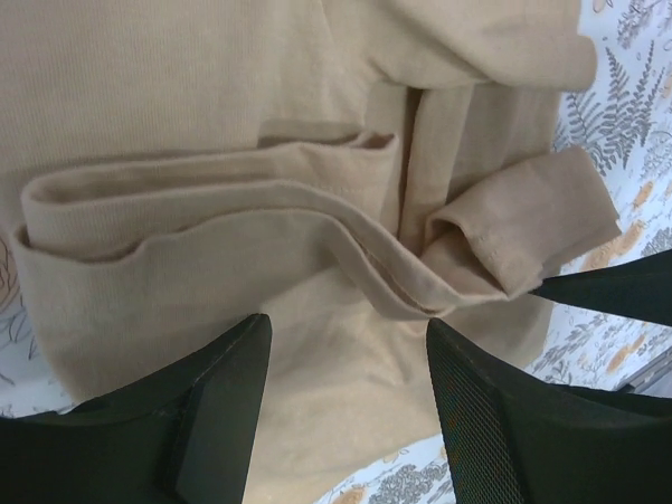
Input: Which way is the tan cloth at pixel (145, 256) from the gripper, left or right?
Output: For the tan cloth at pixel (145, 256), it's left.
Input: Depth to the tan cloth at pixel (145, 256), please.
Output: The depth is 10.4 cm.
